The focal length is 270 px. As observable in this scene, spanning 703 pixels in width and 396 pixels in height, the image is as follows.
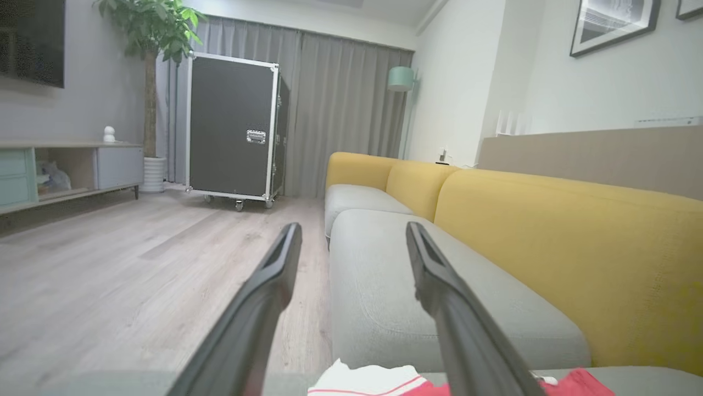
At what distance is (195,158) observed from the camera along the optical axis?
7.615 ft

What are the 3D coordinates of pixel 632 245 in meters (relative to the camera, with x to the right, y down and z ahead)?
(0.649, 0.082, 0.586)

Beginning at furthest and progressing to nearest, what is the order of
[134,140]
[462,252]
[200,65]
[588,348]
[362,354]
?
1. [134,140]
2. [200,65]
3. [462,252]
4. [588,348]
5. [362,354]

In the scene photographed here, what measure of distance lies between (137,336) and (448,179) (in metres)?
1.57

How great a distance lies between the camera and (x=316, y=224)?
2410 mm

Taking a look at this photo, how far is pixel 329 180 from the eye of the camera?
111.04 inches

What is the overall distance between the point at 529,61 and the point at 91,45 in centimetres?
331.1

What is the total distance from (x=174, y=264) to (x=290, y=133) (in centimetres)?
245.2

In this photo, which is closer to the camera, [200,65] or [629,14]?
[629,14]

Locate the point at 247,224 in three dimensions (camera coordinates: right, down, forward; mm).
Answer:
(-827, 119, 2151)

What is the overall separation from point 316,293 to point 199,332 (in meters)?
0.51

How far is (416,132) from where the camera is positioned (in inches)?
119.31

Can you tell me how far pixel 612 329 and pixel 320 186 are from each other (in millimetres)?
3243

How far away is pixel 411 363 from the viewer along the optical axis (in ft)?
1.71

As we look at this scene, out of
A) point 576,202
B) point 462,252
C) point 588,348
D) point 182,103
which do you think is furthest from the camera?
point 182,103

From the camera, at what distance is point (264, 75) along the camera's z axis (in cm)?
223.8

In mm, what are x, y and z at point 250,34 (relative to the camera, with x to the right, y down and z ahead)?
(-1208, -2116, 3172)

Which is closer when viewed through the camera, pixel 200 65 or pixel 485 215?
pixel 485 215

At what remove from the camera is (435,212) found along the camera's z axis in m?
1.66

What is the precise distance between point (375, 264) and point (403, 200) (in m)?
1.46

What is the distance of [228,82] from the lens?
87.23 inches

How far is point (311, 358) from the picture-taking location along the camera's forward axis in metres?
0.88

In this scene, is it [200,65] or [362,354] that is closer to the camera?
[362,354]
